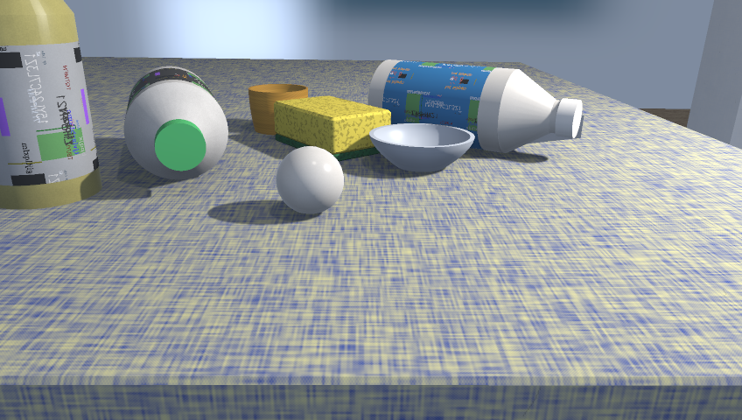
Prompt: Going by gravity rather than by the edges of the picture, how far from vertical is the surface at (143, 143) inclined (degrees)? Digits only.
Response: 6

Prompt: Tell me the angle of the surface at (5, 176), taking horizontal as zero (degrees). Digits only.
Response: 90

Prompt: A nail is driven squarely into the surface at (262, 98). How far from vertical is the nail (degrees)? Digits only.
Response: 89

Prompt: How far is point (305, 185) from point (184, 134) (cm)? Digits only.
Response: 9.0

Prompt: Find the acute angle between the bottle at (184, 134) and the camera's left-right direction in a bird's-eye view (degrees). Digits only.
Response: 70

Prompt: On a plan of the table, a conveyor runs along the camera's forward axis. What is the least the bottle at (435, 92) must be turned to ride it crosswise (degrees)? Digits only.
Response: 31

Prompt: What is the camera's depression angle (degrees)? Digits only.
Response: 21

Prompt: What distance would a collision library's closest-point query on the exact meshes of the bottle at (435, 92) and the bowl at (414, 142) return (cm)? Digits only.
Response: 0.4

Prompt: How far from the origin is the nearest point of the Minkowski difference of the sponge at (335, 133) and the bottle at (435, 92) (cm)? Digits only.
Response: 0.6

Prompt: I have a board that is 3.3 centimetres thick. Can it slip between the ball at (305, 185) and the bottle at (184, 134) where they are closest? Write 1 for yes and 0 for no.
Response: 1

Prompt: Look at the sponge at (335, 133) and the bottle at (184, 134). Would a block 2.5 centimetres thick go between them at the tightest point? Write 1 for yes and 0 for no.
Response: 1

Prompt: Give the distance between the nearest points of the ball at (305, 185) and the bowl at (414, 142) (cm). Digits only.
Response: 6.9

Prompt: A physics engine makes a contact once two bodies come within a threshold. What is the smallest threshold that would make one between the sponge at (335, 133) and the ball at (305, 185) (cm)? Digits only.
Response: 9.0

